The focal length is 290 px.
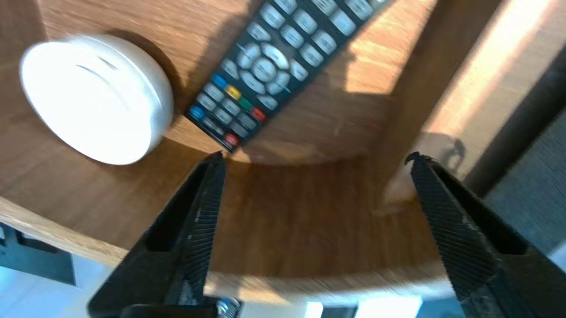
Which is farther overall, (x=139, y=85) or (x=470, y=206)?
(x=139, y=85)

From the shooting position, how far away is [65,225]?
0.526 feet

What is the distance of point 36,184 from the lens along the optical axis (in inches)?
6.59

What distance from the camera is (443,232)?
3.63 inches

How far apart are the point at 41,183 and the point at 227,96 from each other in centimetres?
12.4

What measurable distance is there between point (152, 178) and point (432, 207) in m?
0.181

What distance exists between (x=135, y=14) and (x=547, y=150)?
65.6cm

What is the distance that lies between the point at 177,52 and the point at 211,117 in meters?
0.049

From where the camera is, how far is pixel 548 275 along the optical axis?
6.4 cm

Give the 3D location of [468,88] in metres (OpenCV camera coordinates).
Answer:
(0.072, -0.028, 0.110)

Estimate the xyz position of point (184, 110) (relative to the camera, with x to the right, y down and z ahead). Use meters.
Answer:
(-0.077, -0.038, 0.214)

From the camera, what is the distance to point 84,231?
162mm

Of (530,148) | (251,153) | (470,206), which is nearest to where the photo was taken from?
(470,206)

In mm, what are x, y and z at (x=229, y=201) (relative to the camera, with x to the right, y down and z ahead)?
(-40, 29, 204)

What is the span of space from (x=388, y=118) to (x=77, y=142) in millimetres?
206

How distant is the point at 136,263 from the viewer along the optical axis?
64 millimetres

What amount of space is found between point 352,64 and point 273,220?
11.0 cm

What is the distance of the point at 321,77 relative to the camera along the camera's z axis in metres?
0.179

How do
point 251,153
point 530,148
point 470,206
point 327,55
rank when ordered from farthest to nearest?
point 530,148
point 251,153
point 327,55
point 470,206

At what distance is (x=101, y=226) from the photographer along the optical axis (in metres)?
0.167

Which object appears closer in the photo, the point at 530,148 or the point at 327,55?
the point at 327,55

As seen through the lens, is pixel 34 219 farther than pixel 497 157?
No

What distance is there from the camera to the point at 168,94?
18.7 centimetres
